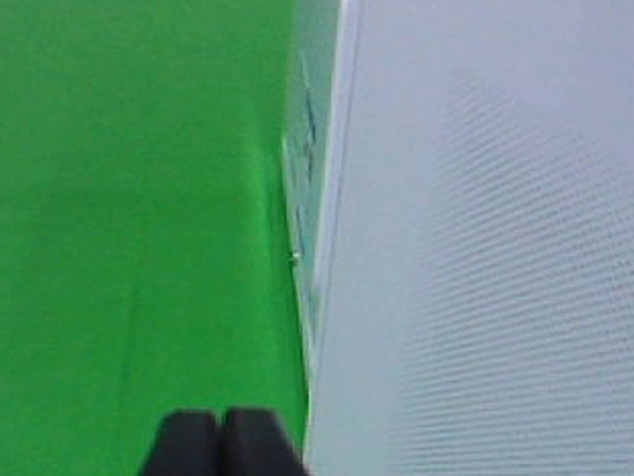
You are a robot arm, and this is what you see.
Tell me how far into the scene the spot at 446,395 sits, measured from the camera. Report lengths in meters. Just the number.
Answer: 0.289
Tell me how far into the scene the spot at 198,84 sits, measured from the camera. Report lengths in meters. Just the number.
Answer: 0.706
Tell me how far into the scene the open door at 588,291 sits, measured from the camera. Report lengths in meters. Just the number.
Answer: 0.231
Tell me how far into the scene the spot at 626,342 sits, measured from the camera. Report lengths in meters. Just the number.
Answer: 0.225
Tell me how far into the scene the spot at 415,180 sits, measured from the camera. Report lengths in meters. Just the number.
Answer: 0.277
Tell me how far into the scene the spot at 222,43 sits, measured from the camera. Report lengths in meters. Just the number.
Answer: 0.767
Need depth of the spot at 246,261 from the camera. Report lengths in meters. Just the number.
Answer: 0.535
